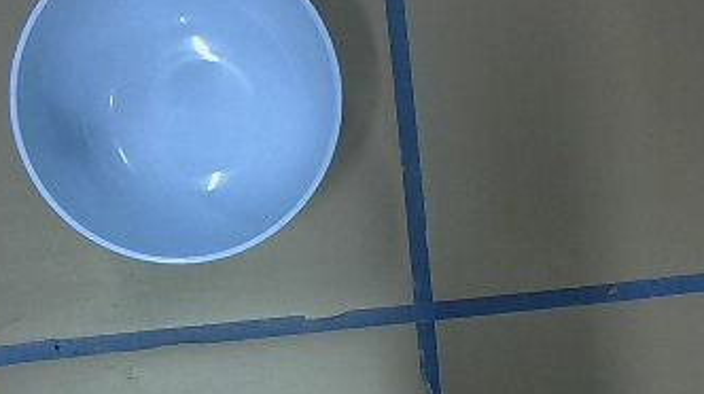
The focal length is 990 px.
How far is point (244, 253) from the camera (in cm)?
52.8
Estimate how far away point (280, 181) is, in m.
0.492
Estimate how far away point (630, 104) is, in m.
0.525
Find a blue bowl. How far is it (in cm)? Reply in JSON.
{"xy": [177, 104], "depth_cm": 50.9}
